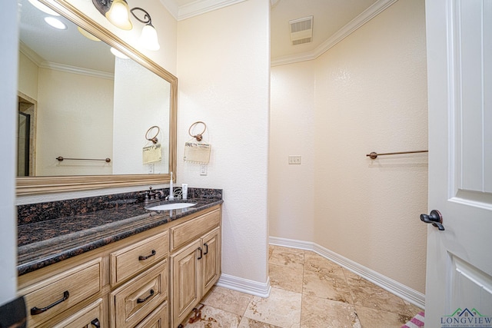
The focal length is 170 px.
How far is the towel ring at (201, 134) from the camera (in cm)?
169.7
